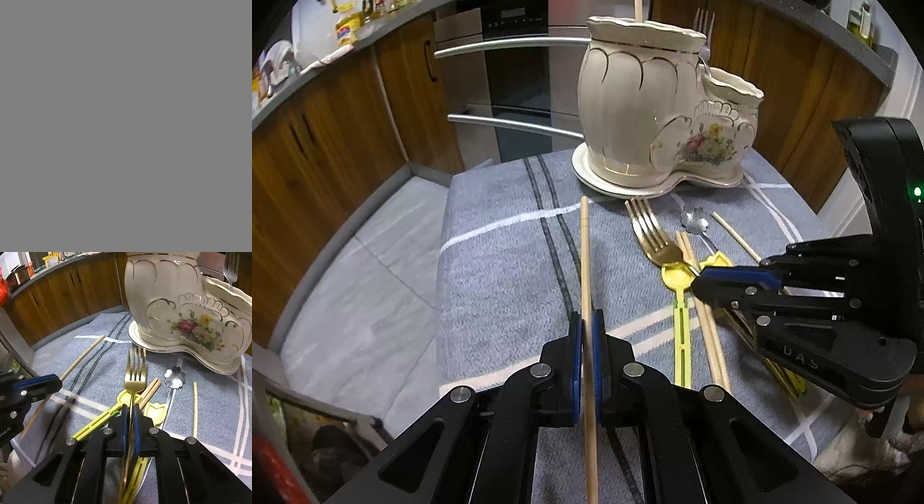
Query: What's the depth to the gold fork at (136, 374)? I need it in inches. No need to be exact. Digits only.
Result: 6
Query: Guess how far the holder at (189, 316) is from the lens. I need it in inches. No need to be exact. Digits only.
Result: 4
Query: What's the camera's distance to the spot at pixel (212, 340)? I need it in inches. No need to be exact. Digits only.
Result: 4
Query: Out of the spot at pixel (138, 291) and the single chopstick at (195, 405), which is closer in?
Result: spot at pixel (138, 291)
